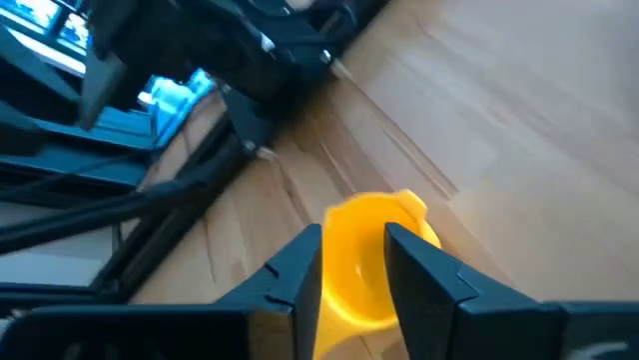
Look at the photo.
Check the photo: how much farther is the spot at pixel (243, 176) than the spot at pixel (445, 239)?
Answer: Approximately 15 centimetres.
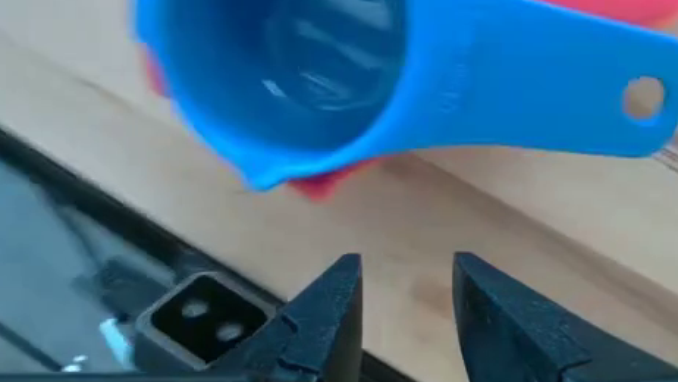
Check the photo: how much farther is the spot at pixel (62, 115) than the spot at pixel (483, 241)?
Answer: Approximately 6 centimetres.
